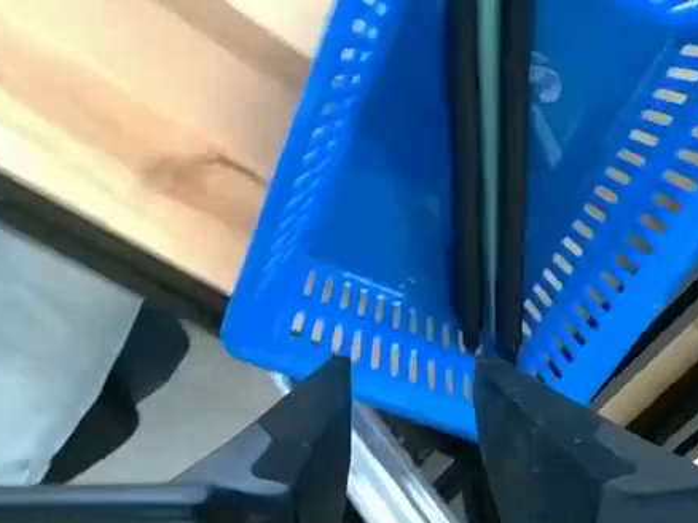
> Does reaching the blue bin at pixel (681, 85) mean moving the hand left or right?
right
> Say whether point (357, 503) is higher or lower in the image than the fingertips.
lower
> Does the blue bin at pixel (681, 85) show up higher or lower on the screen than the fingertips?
higher
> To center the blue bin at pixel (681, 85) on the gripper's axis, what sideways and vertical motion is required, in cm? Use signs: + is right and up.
[8.7, 5.9]
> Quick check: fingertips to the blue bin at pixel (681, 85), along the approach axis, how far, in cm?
7.8
